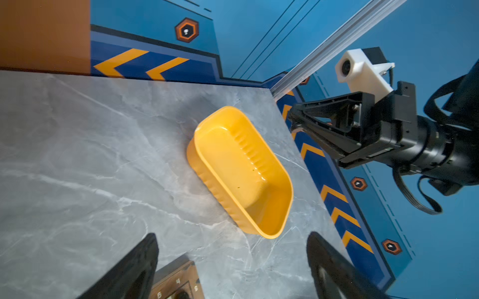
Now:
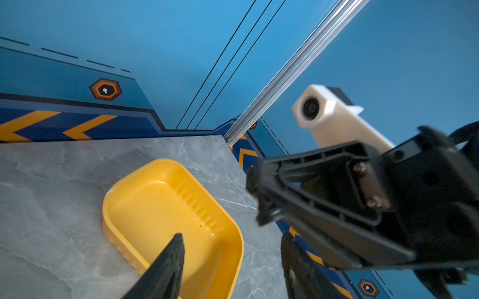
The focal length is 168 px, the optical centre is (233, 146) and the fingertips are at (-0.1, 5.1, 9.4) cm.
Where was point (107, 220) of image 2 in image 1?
[198, 151]
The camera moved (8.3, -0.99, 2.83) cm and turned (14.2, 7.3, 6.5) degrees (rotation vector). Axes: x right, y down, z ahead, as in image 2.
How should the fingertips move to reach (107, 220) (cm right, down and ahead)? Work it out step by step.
Same point in image 1: (198, 151)
Lens distortion: small
Corrected for the turn = (198, 151) rotated by (-14.2, -7.3, -6.5) degrees = (176, 200)
Shift in x = 176 - 107 = 69 px
Pixels from centre = 176 - 233 = -57 px
Depth = (focal length · move right - pixels from centre · move ahead) / shift = (168 · 8.3 - (-57) · 2.83) / 69 = (1394.4 - (-161.31)) / 69 = 1555.71 / 69 = 22.5 cm
Right of the camera ≈ -16.9 cm
Down from the camera ≈ 9.3 cm
Offset = (right, down, depth) - fingertips = (-16.9, 9.3, 22.5) - (-0.1, 5.1, 9.4) = (-16.8, 4.2, 13.1) cm
Between the fingers? no
